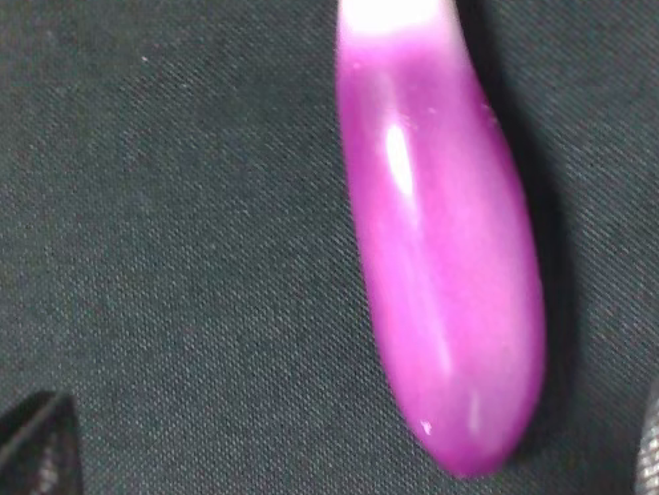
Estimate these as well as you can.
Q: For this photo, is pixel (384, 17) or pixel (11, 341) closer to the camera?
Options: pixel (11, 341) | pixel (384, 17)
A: pixel (384, 17)
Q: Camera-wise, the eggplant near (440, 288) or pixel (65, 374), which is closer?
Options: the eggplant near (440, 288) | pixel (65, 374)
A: the eggplant near (440, 288)
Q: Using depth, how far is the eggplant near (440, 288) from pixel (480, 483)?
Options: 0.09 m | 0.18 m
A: 0.09 m
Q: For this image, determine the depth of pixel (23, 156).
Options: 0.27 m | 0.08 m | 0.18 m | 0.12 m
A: 0.27 m
